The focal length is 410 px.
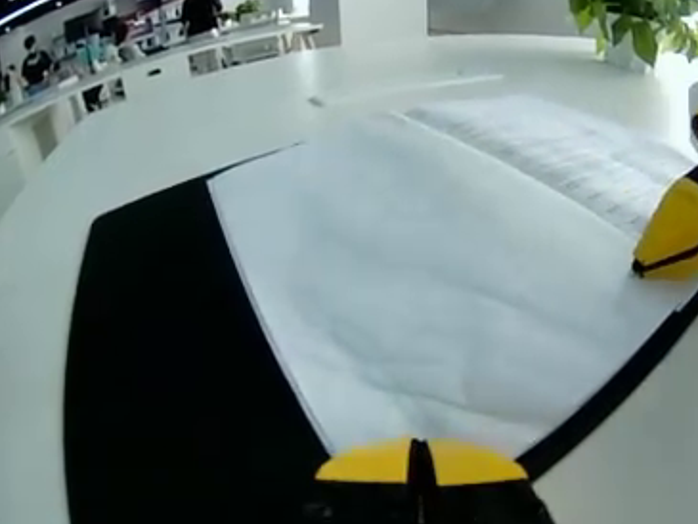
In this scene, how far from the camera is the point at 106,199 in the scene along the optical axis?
0.331 meters

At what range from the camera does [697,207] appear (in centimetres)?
12.9

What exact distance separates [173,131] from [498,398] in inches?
20.02

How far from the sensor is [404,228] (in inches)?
8.58

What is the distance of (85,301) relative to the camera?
0.690ft

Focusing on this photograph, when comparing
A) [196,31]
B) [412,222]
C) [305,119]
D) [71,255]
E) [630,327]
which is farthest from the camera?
[196,31]

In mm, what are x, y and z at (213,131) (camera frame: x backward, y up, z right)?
(-441, 151, -165)

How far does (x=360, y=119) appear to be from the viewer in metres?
0.404

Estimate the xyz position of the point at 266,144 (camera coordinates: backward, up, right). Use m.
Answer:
(-0.375, 0.112, -0.082)

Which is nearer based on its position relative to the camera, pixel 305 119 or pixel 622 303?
pixel 622 303

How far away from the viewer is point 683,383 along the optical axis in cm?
11.4

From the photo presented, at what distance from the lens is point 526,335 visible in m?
0.148

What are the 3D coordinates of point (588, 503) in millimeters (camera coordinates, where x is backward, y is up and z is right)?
(-93, -77, 71)

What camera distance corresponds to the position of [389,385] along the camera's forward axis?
14.2 centimetres

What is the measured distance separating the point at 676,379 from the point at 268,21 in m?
4.657

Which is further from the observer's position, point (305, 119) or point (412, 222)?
point (305, 119)

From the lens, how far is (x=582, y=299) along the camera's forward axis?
0.508ft

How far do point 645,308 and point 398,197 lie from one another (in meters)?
0.155

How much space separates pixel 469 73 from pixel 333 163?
395 millimetres

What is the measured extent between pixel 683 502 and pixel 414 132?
31.0cm

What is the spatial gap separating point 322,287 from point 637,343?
0.143 metres

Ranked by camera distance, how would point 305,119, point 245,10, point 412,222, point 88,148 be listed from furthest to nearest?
point 245,10
point 88,148
point 305,119
point 412,222

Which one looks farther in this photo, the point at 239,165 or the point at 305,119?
the point at 305,119
